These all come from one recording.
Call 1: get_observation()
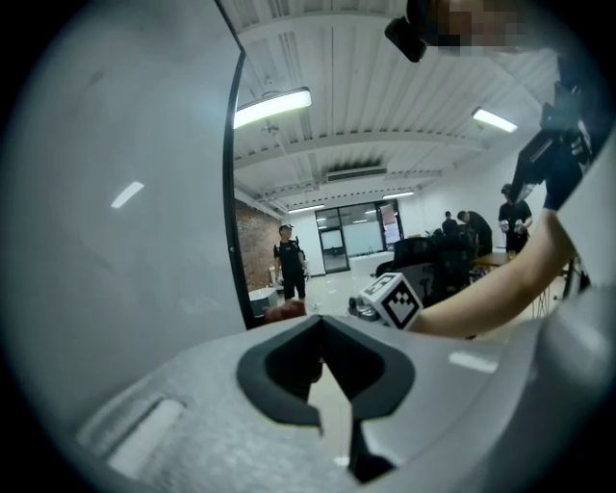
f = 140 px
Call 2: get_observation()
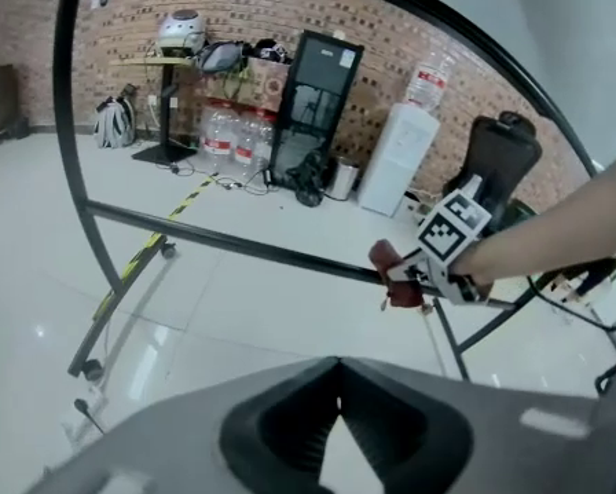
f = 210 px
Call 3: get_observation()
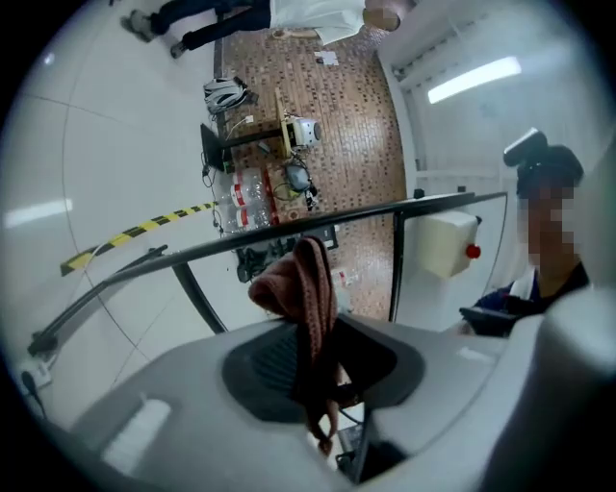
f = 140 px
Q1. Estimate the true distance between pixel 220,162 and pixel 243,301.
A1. 1.5 meters

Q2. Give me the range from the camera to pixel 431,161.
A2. 1.7 meters

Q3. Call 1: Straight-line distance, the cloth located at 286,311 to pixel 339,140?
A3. 2.6 meters

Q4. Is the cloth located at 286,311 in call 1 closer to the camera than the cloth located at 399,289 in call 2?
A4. Yep

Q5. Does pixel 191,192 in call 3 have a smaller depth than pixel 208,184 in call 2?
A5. Yep

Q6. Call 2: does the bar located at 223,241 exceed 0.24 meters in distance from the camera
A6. Yep

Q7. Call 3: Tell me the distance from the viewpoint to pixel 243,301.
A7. 1.2 meters

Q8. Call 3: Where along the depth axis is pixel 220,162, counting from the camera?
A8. 1.3 meters

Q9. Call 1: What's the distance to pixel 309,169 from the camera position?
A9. 3.1 meters

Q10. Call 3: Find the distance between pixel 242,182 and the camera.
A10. 1.2 meters

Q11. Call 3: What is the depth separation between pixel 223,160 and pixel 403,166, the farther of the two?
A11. 0.5 meters

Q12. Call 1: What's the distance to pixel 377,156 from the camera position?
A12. 2.8 meters

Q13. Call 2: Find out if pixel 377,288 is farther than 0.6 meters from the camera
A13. Yep

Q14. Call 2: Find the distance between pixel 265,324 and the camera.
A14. 0.7 meters

